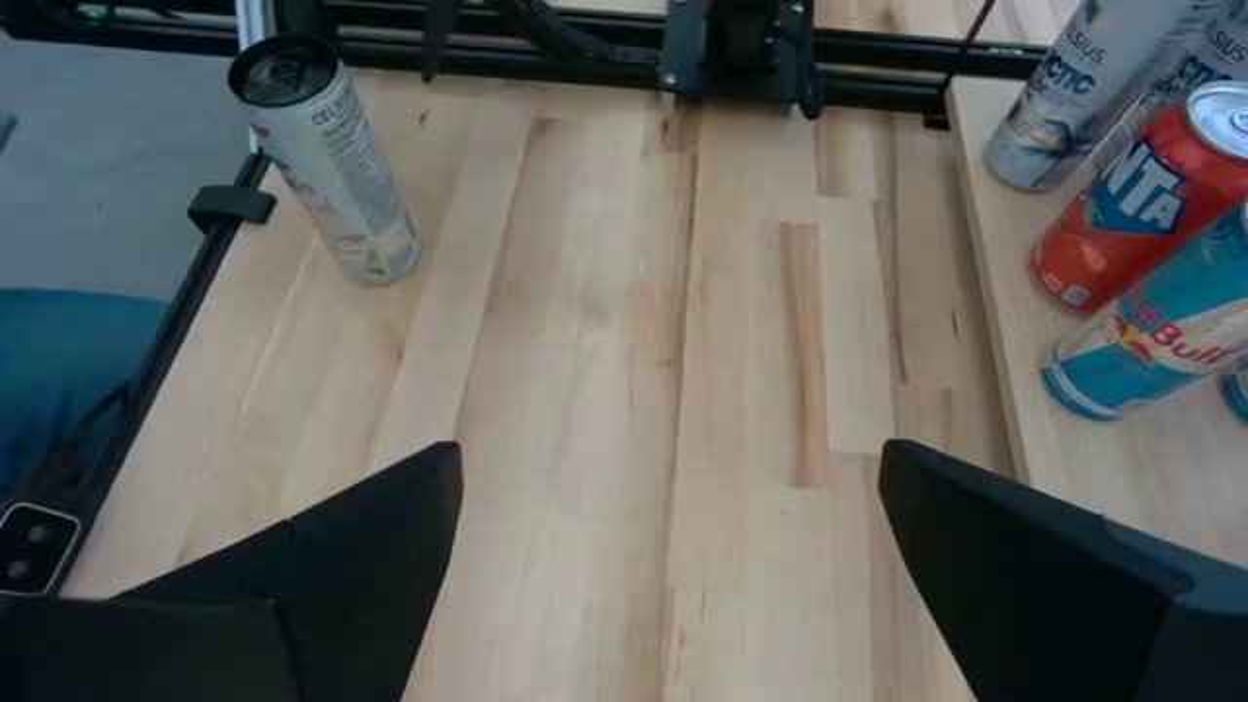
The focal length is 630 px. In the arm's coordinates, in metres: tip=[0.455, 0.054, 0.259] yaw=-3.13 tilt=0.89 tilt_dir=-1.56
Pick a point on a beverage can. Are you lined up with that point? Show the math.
Beverage can: pixel (1124, 38)
Spot straight below the gripper: (637, 639)
Gap right in the image: about 0.255 m
Gap up in the image: about 0.274 m
Image right, in the arm's axes = (cos(yaw), sin(yaw)) = (cos(-3.13), sin(-3.13)) = (-1.000, -0.012)
Image up, in the arm's axes = (-sin(yaw), cos(yaw)) = (0.012, -1.000)
Move = gap right * image right + gap up * image up = 0.255 * (-1.000, -0.012) + 0.274 * (0.012, -1.000) = (-0.252, -0.277) m
Target = tip + move = (0.455, 0.054) + (-0.252, -0.277) = (0.203, -0.223) m
Length of the move = sqrt((-0.252)^2 + (-0.277)^2) = 0.374 m
Lined up (within 0.02 m)? 0.374 >= 0.02, so no
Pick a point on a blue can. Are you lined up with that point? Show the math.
Blue can: pixel (1167, 334)
Spot straight below the gripper: (637, 639)
Gap right in the image: about 0.237 m
Gap up in the image: about 0.113 m
Image right, in the arm's axes = (cos(yaw), sin(yaw)) = (cos(-3.13), sin(-3.13)) = (-1.000, -0.012)
Image up, in the arm's axes = (-sin(yaw), cos(yaw)) = (0.012, -1.000)
Move = gap right * image right + gap up * image up = 0.237 * (-1.000, -0.012) + 0.113 * (0.012, -1.000) = (-0.236, -0.116) m
Target = tip + move = (0.455, 0.054) + (-0.236, -0.116) = (0.219, -0.062) m
Length of the move = sqrt((-0.236)^2 + (-0.116)^2) = 0.263 m
Lined up (within 0.02 m)? 0.263 >= 0.02, so no
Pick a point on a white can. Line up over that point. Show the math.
White can: pixel (287, 75)
Spot straight below the gripper: (637, 639)
Gap right in the image: about -0.180 m
Gap up in the image: about 0.243 m
Image right, in the arm's axes = (cos(yaw), sin(yaw)) = (cos(-3.13), sin(-3.13)) = (-1.000, -0.012)
Image up, in the arm's axes = (-sin(yaw), cos(yaw)) = (0.012, -1.000)
Move = gap right * image right + gap up * image up = -0.180 * (-1.000, -0.012) + 0.243 * (0.012, -1.000) = (0.183, -0.241) m
Target = tip + move = (0.455, 0.054) + (0.183, -0.241) = (0.638, -0.187) m
Length of the move = sqrt(0.183^2 + (-0.241)^2) = 0.303 m
Lined up to begin with (within 0.02 m)? 0.303 >= 0.02, so no
